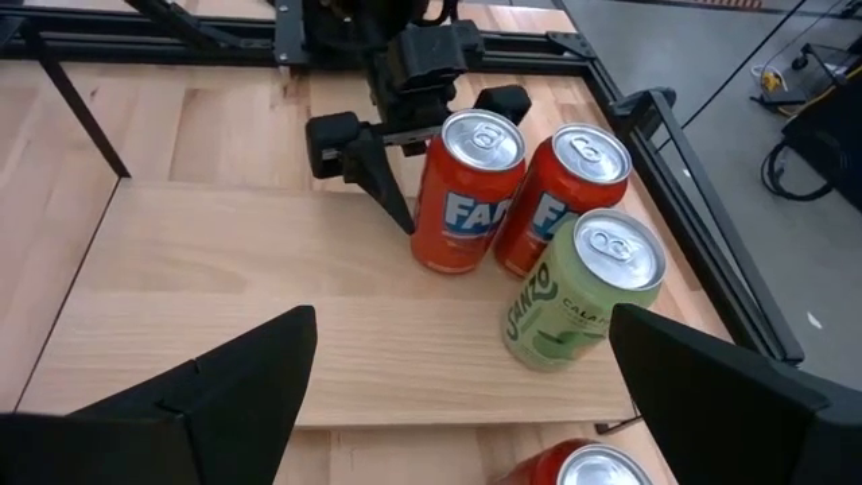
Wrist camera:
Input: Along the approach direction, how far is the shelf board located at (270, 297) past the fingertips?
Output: 19 cm
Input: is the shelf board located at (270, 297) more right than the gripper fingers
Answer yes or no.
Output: No
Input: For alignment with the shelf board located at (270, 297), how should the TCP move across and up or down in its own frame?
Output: 13 cm to the left, 9 cm down
